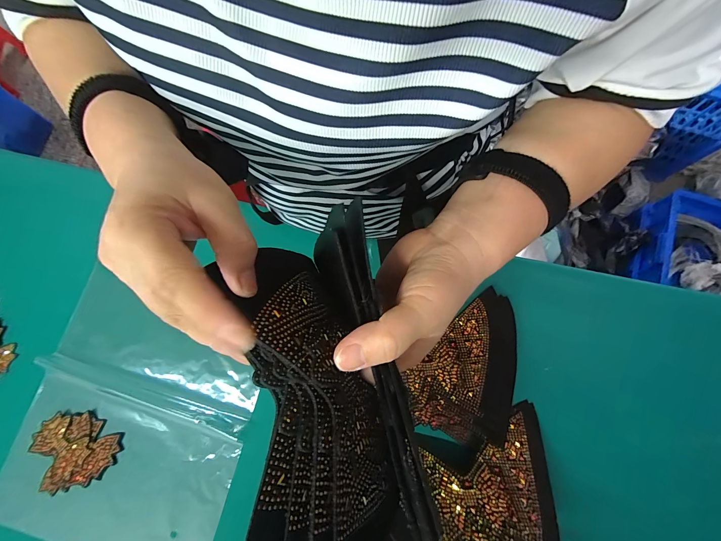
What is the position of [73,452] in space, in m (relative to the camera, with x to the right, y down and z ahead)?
(-0.369, 0.234, 0.389)

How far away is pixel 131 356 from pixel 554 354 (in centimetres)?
70.4

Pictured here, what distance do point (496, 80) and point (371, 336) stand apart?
0.469ft

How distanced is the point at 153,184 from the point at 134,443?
0.412 metres

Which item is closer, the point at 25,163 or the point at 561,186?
the point at 561,186

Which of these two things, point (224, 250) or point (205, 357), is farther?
point (205, 357)

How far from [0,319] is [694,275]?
1735mm

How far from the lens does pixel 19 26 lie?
0.725ft

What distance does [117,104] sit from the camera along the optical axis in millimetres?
182

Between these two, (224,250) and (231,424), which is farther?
(231,424)

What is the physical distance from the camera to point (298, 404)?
17.2cm

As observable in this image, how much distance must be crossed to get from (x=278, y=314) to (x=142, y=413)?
36.9 cm

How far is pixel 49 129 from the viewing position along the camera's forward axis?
1.285 metres

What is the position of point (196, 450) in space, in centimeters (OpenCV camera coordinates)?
(-21.1, 23.2, 39.1)

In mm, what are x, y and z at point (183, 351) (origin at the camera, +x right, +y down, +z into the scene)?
(-247, 113, 423)

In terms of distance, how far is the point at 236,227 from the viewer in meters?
0.166

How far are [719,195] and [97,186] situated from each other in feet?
6.738

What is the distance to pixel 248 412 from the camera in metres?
0.399

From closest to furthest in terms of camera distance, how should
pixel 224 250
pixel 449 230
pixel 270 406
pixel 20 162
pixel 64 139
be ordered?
pixel 224 250 < pixel 449 230 < pixel 270 406 < pixel 20 162 < pixel 64 139

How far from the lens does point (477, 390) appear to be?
0.362 metres

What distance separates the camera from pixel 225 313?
0.130 metres

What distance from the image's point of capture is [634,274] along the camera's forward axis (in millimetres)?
1031

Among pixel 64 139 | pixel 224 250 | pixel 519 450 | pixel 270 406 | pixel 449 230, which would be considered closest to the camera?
pixel 224 250
